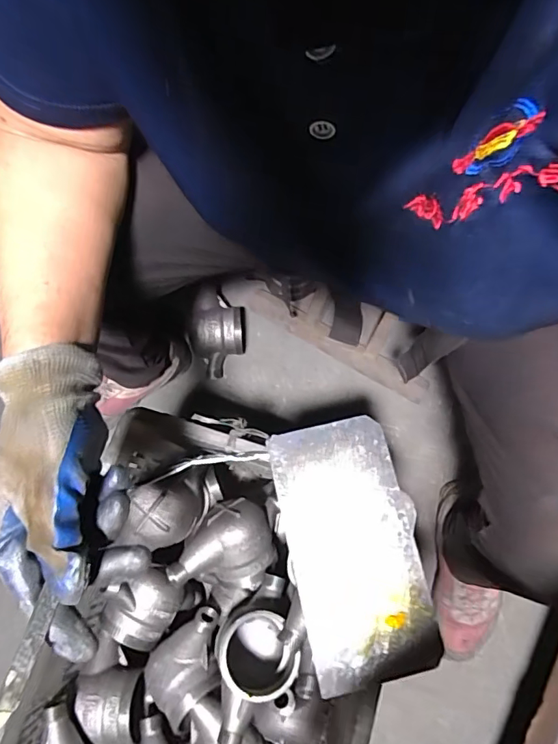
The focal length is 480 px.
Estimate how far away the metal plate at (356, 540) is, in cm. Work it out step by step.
Edges: (324, 423), (384, 682)
True span ≈ 25.9 cm
Span in pixels = sqrt((384 - 324)^2 + (682 - 423)^2) = 266 px
Distance from the camera = focal length * true span / span in pixels = 480 * 25.9 / 266 = 46.7 cm
